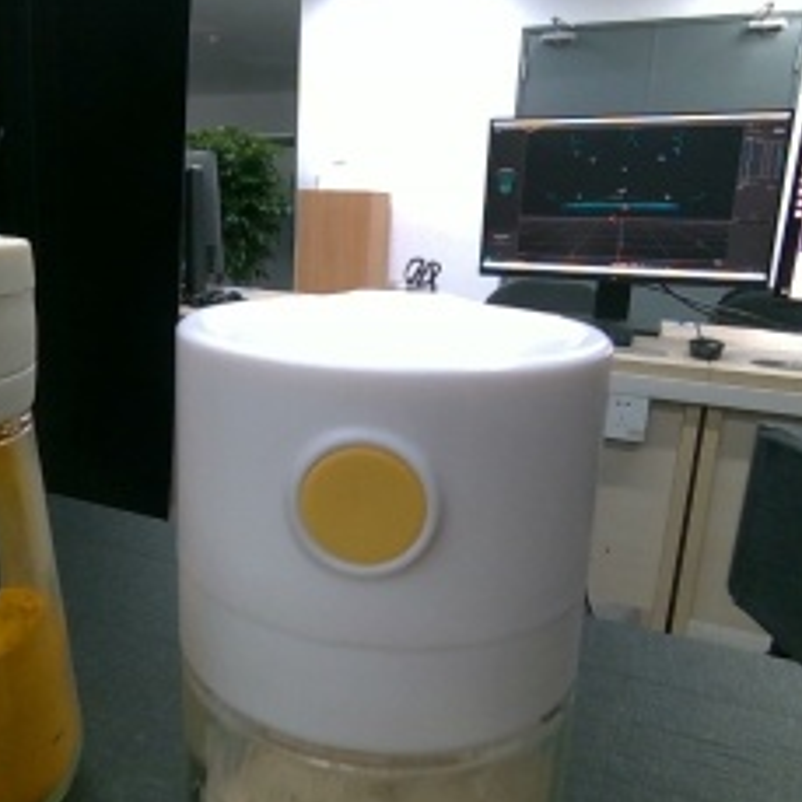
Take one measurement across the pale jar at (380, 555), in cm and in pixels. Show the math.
Actual size ≈ 5.6 cm
Endpoints: (180, 555), (586, 555)
Size in the image = 586 - 180 = 406 px
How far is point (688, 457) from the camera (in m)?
1.354
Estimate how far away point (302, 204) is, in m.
4.107
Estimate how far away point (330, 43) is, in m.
3.582
